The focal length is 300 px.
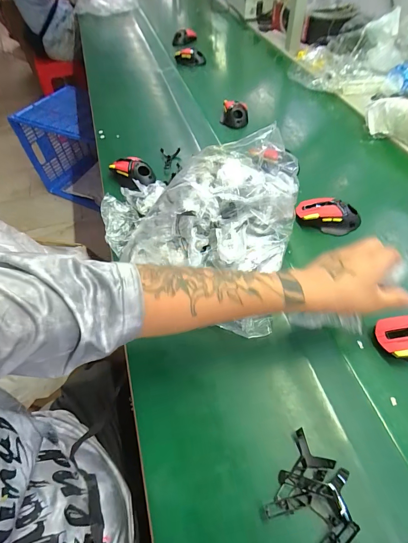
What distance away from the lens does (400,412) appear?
1.257 ft

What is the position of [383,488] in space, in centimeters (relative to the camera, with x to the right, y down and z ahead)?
(20.4, 24.7, 33.7)

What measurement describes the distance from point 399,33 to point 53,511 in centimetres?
115.8

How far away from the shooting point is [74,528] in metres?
0.286

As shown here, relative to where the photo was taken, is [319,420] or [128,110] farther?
[128,110]

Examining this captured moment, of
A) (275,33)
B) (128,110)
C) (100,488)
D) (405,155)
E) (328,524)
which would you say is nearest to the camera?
(328,524)

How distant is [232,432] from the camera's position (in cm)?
38.0

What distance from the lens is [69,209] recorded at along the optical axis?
1.742 metres

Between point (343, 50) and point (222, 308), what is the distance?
933 mm

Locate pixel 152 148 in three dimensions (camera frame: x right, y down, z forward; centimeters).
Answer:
(-16.1, -38.6, 92.9)

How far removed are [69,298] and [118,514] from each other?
0.294 meters

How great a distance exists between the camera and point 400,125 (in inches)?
25.71

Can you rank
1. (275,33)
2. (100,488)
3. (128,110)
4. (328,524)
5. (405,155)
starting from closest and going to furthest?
(328,524), (100,488), (405,155), (128,110), (275,33)

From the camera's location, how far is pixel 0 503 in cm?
22.0

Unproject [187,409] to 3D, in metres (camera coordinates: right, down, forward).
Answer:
(-0.022, 0.187, 0.400)

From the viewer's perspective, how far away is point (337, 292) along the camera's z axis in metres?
0.335

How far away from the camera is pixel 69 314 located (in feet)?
0.931

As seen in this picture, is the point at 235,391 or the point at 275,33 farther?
the point at 275,33

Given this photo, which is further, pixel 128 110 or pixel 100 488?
pixel 128 110

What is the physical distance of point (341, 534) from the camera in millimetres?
308

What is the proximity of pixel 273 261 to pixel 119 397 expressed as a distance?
326 mm

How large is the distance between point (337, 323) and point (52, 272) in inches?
13.68

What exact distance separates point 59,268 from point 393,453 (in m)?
0.436
